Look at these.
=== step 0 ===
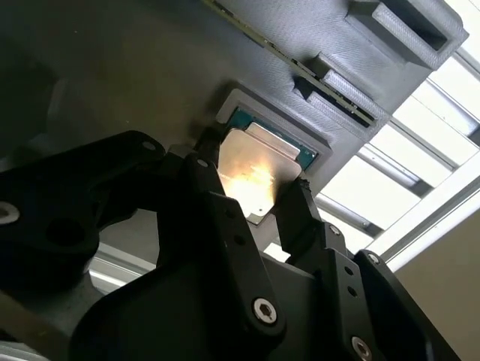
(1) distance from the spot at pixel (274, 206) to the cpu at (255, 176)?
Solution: About 2.1 centimetres.
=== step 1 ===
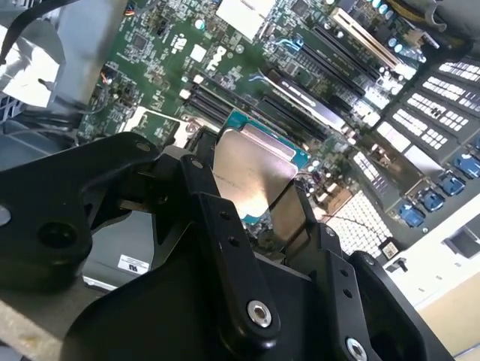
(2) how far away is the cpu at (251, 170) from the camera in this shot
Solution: About 14.4 centimetres.
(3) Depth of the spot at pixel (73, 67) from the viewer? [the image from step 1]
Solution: About 31.3 centimetres.
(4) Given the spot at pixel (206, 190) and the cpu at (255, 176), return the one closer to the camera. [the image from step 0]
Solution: The spot at pixel (206, 190).
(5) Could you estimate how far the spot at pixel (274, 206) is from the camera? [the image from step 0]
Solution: About 15.6 centimetres.
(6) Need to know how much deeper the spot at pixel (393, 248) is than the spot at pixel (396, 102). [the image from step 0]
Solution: About 6.3 centimetres.
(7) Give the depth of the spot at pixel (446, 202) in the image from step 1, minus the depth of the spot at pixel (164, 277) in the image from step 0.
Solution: 18.0 centimetres.
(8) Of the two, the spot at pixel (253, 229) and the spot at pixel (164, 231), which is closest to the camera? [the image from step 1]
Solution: The spot at pixel (164, 231).
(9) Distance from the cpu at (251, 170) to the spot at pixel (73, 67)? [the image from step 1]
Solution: About 27.4 centimetres.
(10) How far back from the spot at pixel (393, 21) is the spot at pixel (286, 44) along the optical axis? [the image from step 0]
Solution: About 2.5 centimetres.
